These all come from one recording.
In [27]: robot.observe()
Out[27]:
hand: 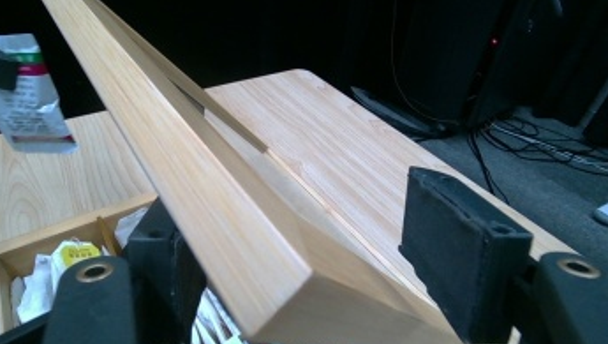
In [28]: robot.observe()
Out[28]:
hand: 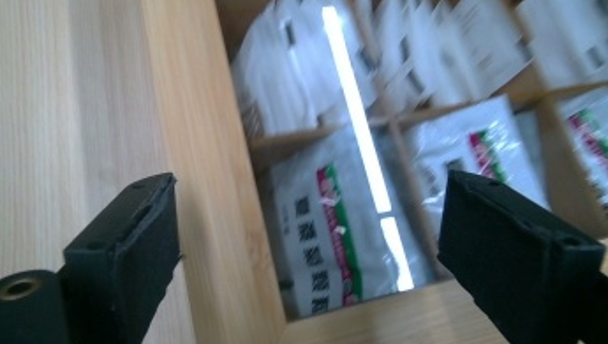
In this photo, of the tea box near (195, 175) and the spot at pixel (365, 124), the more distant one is the spot at pixel (365, 124).
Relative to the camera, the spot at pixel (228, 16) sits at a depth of 0.16 m.
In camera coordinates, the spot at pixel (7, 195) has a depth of 0.17 m.
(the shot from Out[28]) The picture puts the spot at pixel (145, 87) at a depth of 0.20 m.
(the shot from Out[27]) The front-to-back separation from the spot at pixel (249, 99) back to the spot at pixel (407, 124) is 1.18 m.
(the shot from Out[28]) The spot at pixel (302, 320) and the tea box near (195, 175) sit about 0.05 m from each other.
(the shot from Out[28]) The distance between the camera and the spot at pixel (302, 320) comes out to 0.10 m.
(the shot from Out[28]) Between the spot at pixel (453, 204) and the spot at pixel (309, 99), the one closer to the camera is the spot at pixel (453, 204).
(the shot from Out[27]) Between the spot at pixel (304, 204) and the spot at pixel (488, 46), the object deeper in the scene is the spot at pixel (488, 46).
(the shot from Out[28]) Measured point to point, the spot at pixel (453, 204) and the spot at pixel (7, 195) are 0.20 m apart.
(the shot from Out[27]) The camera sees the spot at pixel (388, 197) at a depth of 0.45 m.
